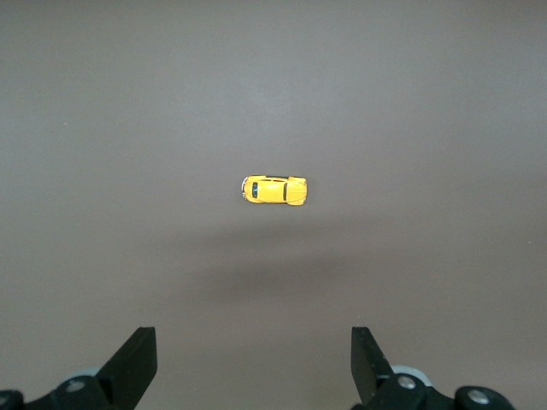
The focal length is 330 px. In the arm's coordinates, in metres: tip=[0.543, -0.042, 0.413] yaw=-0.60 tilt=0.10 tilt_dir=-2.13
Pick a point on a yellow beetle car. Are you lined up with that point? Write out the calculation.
Yellow beetle car: at (259, 188)
Where the gripper would land: (268, 201)
Gap right in the image ≈ -0.016 m
Gap up in the image ≈ 0.023 m
Image right, in the arm's axes = (cos(yaw), sin(yaw)) = (cos(-0.60), sin(-0.60)) = (0.825, -0.565)
Image up, in the arm's axes = (-sin(yaw), cos(yaw)) = (0.565, 0.825)
Move = gap right · image right + gap up · image up = -0.016 · (0.825, -0.565) + 0.023 · (0.565, 0.825) = (0.000, 0.028) m
Goal = tip + move = (0.543, -0.042) + (0.000, 0.028) = (0.543, -0.014) m
Length of the move = √(0.000² + 0.028²) = 0.028 m
Lined up (within 0.02 m)? 0.028 ≥ 0.02, so no
